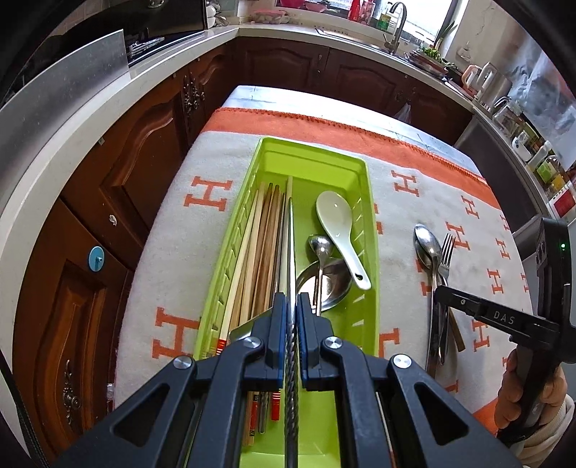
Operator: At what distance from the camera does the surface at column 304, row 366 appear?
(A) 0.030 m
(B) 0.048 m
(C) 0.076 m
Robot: C
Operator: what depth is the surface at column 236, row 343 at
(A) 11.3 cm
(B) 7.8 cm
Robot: B
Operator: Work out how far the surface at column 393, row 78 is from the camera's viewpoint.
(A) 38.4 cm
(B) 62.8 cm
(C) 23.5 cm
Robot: B
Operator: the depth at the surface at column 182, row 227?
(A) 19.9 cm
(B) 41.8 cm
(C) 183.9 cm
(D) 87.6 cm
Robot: A
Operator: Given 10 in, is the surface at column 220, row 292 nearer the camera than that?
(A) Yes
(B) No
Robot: A
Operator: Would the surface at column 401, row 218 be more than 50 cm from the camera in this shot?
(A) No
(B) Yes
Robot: A
